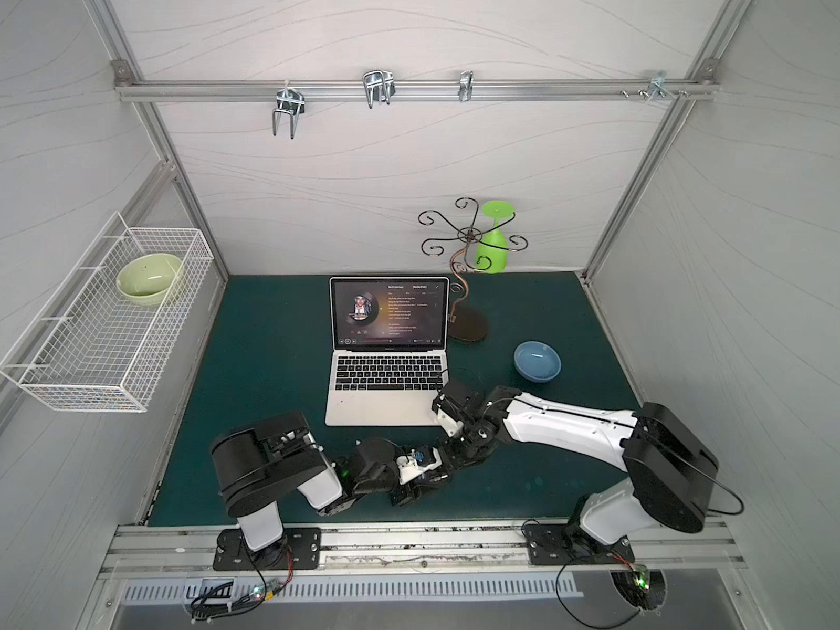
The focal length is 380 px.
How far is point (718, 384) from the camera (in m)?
0.785
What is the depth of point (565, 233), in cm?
116.4
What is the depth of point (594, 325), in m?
1.131
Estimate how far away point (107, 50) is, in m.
0.757
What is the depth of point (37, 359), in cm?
57.1
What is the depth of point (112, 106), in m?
0.789
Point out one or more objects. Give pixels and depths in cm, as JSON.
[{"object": "aluminium base rail", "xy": [398, 547], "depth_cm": 76.3}, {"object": "green bowl", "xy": [144, 279], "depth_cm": 74.6}, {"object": "white vent grille strip", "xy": [198, 589], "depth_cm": 71.4}, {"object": "small metal hook", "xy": [465, 91], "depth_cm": 79.5}, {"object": "white wire basket", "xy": [105, 337], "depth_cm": 69.6}, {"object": "metal hook", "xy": [659, 77], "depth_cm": 78.0}]
